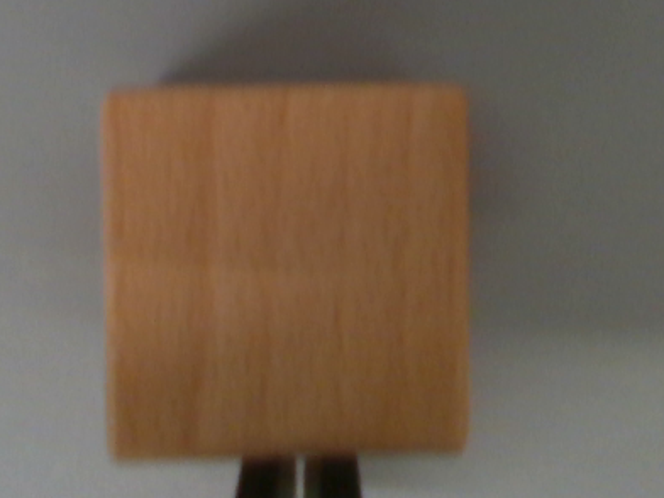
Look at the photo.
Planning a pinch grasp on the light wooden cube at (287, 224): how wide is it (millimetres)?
43 millimetres
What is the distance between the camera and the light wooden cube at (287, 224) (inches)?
4.8 inches
